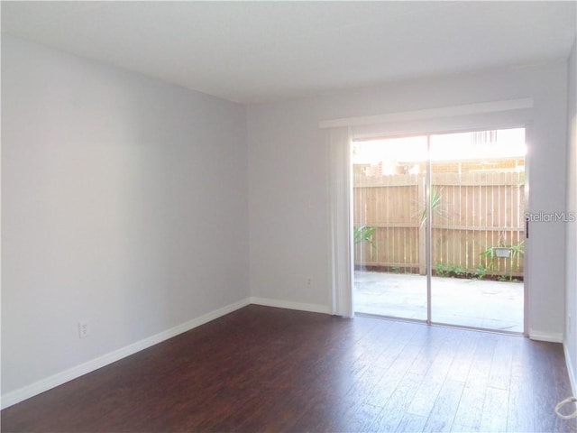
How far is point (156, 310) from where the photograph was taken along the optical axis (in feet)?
12.6

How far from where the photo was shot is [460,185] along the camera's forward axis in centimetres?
417

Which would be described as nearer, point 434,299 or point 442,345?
point 442,345

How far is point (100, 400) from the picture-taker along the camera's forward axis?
277 cm

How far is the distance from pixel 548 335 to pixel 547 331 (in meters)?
0.03

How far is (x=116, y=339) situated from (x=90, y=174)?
138cm

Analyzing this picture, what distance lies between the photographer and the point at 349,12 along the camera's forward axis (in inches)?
98.0

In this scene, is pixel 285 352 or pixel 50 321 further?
pixel 285 352

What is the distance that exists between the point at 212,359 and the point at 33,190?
1850mm

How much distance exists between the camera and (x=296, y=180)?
4.84 m

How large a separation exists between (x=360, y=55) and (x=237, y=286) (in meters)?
2.95

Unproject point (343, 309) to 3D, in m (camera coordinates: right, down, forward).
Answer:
(0.60, 1.03, 4.59)

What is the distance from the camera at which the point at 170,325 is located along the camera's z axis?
4008mm

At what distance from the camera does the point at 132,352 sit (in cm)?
358

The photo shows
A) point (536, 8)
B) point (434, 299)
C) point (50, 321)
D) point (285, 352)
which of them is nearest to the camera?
point (536, 8)

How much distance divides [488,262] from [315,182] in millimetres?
1972

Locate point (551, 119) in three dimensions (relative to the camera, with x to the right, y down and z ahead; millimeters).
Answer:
(2275, -839, 3592)

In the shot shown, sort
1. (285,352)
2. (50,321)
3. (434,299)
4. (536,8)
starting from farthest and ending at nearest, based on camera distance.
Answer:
(434,299) → (285,352) → (50,321) → (536,8)

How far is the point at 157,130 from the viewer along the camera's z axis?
3852 millimetres

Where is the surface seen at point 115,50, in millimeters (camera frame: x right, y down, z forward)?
(-1281, -1228, 3080)

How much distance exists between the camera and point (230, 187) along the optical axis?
4820 millimetres

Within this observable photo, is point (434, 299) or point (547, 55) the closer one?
point (547, 55)

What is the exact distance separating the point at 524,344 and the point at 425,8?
2.89 meters
